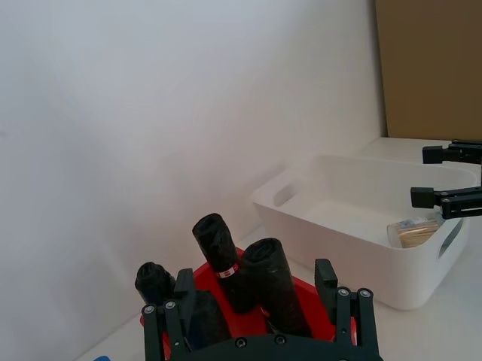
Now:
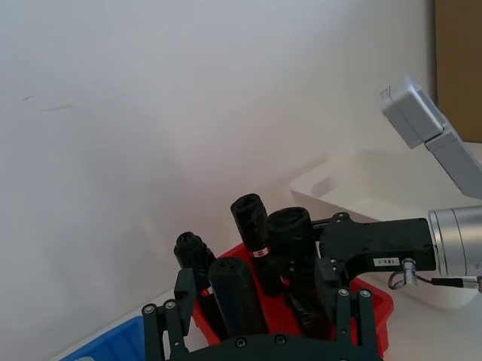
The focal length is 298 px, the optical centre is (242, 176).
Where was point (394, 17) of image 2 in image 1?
[339, 23]
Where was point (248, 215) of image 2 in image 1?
[211, 238]
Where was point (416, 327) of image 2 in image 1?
[382, 331]
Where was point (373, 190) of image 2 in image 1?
[332, 193]
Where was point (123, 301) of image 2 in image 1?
[84, 338]
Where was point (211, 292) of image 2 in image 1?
hidden
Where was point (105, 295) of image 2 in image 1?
[61, 336]
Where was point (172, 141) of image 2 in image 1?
[124, 161]
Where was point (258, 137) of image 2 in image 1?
[216, 149]
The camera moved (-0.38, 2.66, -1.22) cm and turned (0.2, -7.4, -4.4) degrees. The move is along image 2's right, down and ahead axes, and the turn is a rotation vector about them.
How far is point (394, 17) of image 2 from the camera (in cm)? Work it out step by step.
Same point in image 1: (339, 23)
Lens distortion: small
With the camera's turn undone = (339, 23) rotated by (-0.2, 7.4, 4.4) degrees = (396, 26)
Shift in y = 26 − 17 = 9 px, too small to triangulate
Depth by eye ≈ 68.7 cm
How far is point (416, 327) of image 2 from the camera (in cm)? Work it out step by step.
Same point in image 1: (382, 331)
Lens distortion: small
With the camera's turn undone = (382, 331) rotated by (-0.2, 7.4, 4.4) degrees = (419, 356)
Shift in y = 356 − 327 = 29 px
Pixels from centre = 356 − 176 = 180 px
Depth = (focal length × move down − pixels from centre × move ahead) ÷ shift = (298 × 2.66 − 180 × (-1.22)) ÷ 29 = (792.68 − (-219.6)) ÷ 29 = 1012.28 ÷ 29 = 34.9 cm
